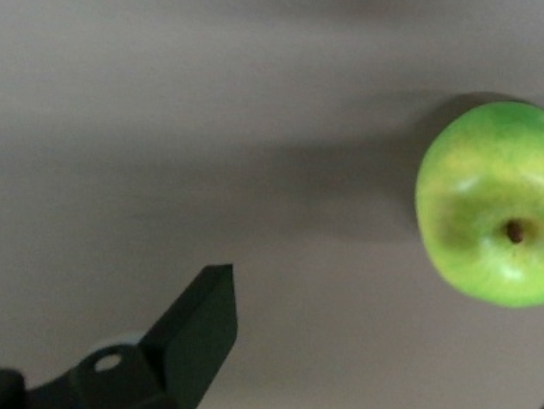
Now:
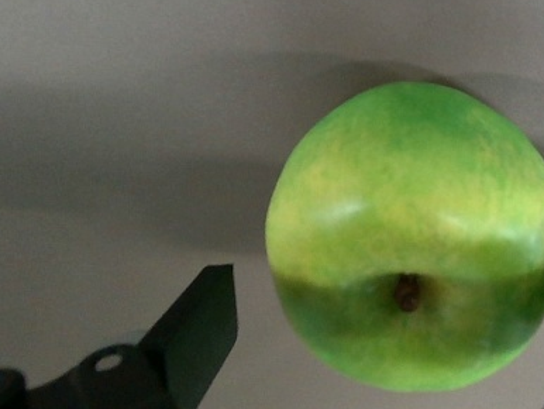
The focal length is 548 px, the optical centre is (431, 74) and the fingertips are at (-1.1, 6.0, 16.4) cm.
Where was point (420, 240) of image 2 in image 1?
[522, 191]
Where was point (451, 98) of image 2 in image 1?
[529, 108]
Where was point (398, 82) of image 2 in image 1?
[490, 102]
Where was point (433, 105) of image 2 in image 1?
[518, 112]
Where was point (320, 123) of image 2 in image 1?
[444, 132]
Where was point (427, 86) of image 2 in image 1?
[512, 103]
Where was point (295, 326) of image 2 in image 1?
[441, 264]
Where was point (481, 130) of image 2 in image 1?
out of view
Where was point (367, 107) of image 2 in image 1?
[475, 118]
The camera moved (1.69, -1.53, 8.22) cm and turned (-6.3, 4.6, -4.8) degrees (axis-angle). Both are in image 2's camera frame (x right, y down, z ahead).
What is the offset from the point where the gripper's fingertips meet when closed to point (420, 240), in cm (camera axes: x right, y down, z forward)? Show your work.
Same point in image 1: (522, 191)
Lens distortion: small
Without the rotation = (522, 191) rotated by (6.3, -4.6, 4.8) degrees = (469, 134)
Parallax in y = 134 - 240 = -106 px
Pixels from centre = 134 - 74 = 60 px
Depth = (focal length · move down - pixels from centre · move ahead) / parallax = (548 · (-1.53) - 60 · 8.22) / (-106) = (-838.44 - 493.2) / (-106) = -1331.64 / (-106) = 12.6 cm
Right of the camera = (x - centre x) · depth / focal length = (420 - 431) · 12.6 / 548 = -0.3 cm
Down from the camera = (y - centre y) · depth / focal length = (240 - 74) · 12.6 / 548 = 3.8 cm
Offset = (right, down, depth) - fingertips = (-0.3, 3.8, 12.6) - (-1.1, 6.0, 16.4) = (0.8, -2.2, -3.8) cm
Between the fingers? no
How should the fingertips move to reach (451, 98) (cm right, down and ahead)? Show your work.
Same point in image 1: (529, 108)
Lens distortion: small
Without the rotation = (529, 108) rotated by (6.3, -4.6, 4.8) degrees = (483, 54)
Parallax in y = 54 - 98 = -44 px
Pixels from centre = 54 - 74 = -20 px
Depth = (focal length · move down - pixels from centre · move ahead) / parallax = (548 · (-1.53) - (-20) · 8.22) / (-44) = (-838.44 - (-164.4)) / (-44) = -674.04 / (-44) = 15.3 cm
Right of the camera = (x - centre x) · depth / focal length = (451 - 431) · 15.3 / 548 = 0.6 cm
Down from the camera = (y - centre y) · depth / focal length = (98 - 74) · 15.3 / 548 = 0.7 cm
Offset = (right, down, depth) - fingertips = (0.6, 0.7, 15.3) - (-1.1, 6.0, 16.4) = (1.7, -5.3, -1.1) cm
Between the fingers? no
